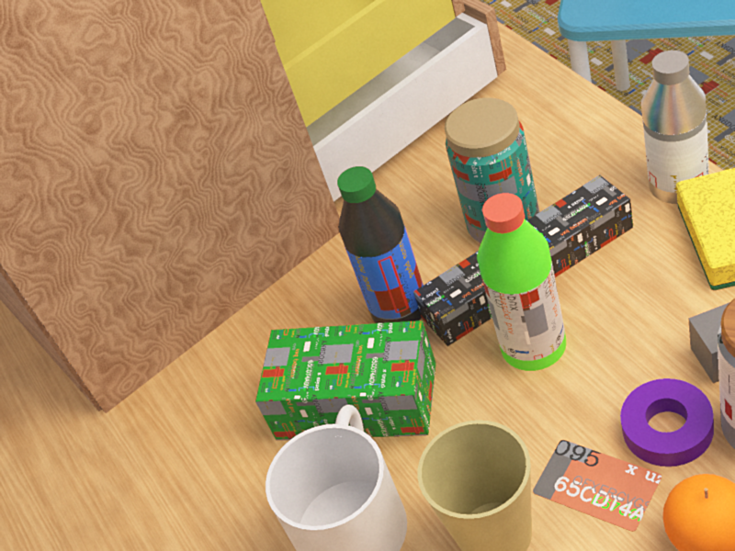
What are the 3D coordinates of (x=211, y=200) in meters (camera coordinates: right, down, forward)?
(-0.137, -0.066, 1.047)

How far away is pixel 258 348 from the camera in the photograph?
3.601ft

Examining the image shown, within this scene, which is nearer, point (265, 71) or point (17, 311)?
point (265, 71)

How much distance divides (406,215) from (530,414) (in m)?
0.27

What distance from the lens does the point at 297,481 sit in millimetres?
940

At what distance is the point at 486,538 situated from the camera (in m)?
0.85

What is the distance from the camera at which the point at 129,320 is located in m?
1.05

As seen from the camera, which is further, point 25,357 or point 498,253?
point 25,357

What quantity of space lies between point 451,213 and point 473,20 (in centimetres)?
20.9

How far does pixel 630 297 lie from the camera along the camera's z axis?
1032 mm

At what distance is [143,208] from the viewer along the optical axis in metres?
1.00

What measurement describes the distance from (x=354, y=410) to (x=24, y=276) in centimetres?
28.7

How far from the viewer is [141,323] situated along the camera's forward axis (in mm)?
1065

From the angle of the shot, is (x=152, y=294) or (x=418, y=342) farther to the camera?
(x=152, y=294)

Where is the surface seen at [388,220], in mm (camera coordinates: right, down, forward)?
(17, -45, 988)

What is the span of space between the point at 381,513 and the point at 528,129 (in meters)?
0.48

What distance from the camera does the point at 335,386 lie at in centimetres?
96.9
